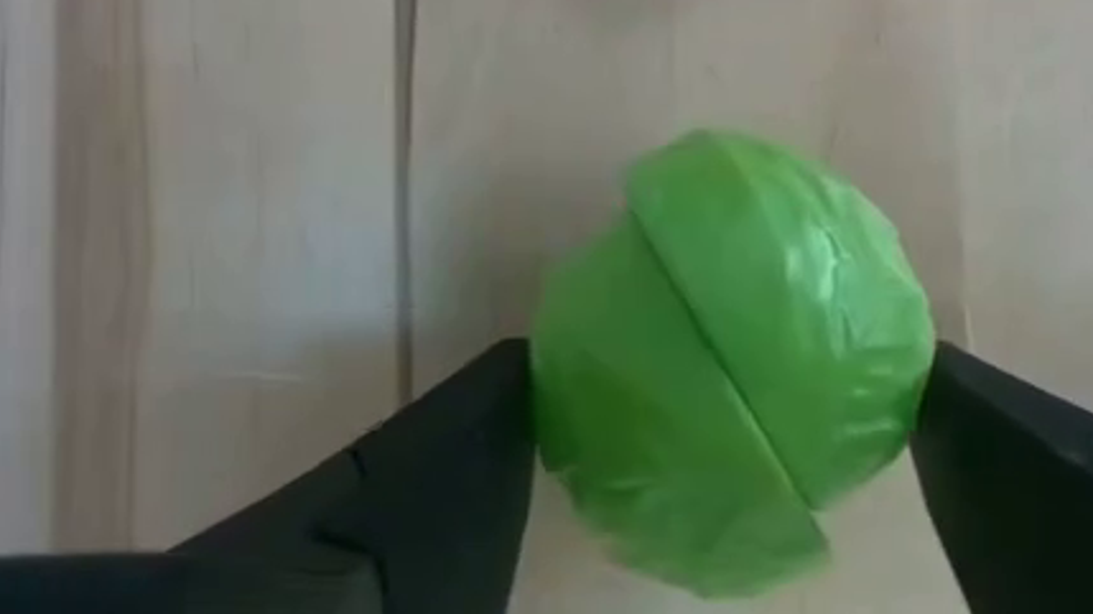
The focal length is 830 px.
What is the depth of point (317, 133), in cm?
11.8
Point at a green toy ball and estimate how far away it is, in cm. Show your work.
Location: (732, 329)
Edges: (606, 536), (848, 186)
Apparent span = sqrt((848 - 606)^2 + (536 - 186)^2) = 426 px
True span ≈ 4.8 cm
Depth = focal length * true span / apparent span = 830 * 4.8 / 426 = 9.4 cm
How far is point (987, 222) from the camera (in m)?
0.14
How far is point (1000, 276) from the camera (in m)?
0.14
